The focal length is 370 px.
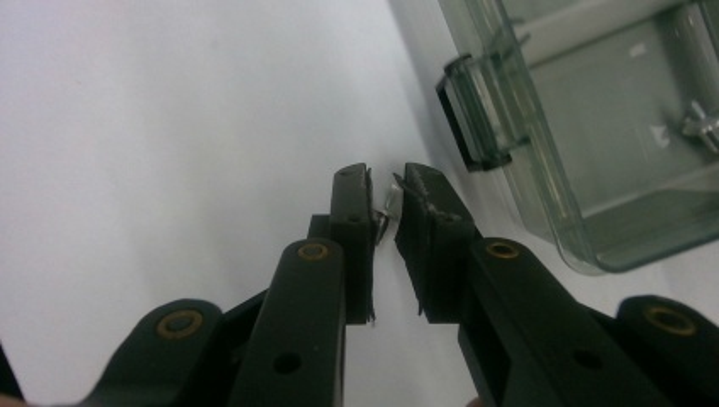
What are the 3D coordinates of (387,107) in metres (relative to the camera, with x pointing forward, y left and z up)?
(0.113, -0.009, 0.029)

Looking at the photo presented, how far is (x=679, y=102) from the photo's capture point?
0.104 metres

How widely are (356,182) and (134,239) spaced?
87 millimetres

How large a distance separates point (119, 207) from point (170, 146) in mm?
28

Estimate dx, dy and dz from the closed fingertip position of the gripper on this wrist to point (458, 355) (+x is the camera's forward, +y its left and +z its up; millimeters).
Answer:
(4, -23, -42)

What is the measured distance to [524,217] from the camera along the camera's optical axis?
0.107 meters

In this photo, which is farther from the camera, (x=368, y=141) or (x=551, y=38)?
(x=368, y=141)

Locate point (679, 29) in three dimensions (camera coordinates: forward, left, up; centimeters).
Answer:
(10.2, -8.9, 4.8)

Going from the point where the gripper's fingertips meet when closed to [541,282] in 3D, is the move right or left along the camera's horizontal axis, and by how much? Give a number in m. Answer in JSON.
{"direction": "right", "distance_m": 0.023}

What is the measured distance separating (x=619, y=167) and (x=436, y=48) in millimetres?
64

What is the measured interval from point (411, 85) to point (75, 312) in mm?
140

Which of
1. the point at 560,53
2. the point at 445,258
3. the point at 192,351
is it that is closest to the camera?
the point at 192,351

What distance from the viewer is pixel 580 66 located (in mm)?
106

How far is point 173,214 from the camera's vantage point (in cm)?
12.3

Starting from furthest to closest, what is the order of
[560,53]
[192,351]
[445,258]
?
[560,53], [445,258], [192,351]

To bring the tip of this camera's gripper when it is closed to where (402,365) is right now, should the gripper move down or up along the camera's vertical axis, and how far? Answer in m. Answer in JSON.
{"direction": "down", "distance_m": 0.046}

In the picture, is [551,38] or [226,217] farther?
[226,217]

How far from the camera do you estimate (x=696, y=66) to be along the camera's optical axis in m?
0.103

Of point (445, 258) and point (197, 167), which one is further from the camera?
point (197, 167)

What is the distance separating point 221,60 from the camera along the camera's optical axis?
0.117m

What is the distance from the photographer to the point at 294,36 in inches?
4.49

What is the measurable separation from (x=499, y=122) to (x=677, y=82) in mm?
69

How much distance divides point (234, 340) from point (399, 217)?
52 millimetres

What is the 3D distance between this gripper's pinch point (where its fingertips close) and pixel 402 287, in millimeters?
21

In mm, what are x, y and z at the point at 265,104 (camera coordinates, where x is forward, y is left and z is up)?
(117, 30, 31)

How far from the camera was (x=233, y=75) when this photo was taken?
11.7 centimetres

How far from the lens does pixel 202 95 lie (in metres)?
0.119
